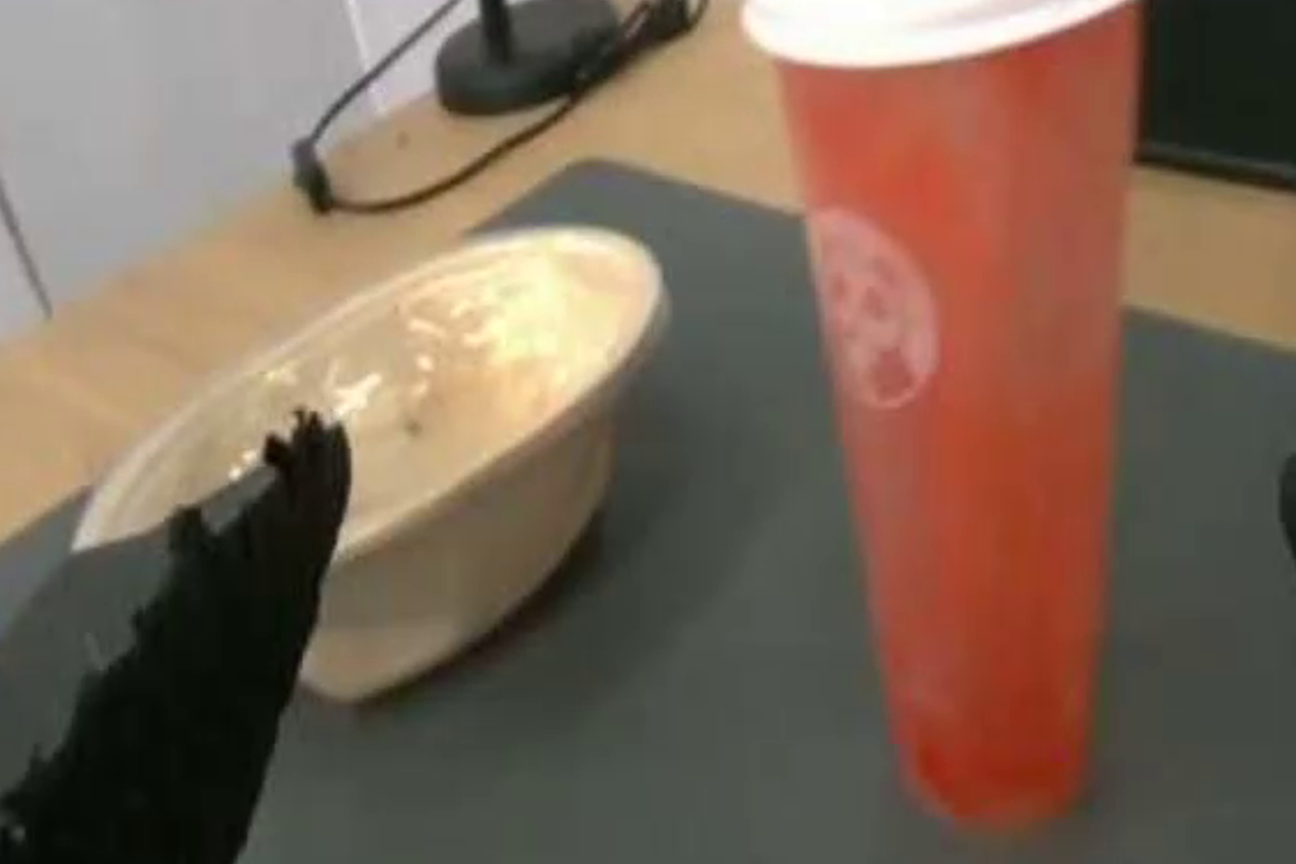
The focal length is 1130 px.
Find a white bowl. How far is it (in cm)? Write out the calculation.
Position in the image: (477, 370)
Edge pixels: (315, 323), (498, 619)
Size in pixels = √((498 − 315)² + (619 − 323)²) = 348 px
Physical size ≈ 13.5 cm
Distance = focal length × physical size / size in pixels = 1130 × 13.5 / 348 = 43.8 cm
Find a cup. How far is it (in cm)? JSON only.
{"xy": [946, 19], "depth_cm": 21.5}
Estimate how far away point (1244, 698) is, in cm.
34.7
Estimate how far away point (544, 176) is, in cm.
71.9
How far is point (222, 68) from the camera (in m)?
1.15
